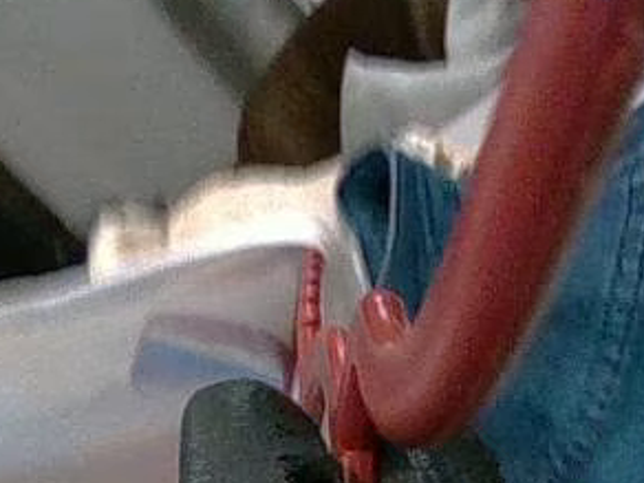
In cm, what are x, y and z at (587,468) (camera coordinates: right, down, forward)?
(7.0, 6.0, 23.5)

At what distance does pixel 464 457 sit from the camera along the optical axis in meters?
0.07

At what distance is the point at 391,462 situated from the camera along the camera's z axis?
7.4 centimetres

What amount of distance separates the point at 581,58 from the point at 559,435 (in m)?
0.20

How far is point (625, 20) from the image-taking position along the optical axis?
60 mm

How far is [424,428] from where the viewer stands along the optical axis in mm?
71

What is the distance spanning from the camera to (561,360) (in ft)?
0.85

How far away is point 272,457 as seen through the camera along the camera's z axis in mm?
70

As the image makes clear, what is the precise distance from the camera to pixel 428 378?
0.07 meters

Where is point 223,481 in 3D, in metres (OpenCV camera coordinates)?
(-0.008, 0.019, 0.069)

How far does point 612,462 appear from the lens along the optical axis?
0.768 feet

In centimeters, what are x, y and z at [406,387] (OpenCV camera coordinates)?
(0.7, 1.1, 7.0)

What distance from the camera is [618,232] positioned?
28.1 cm
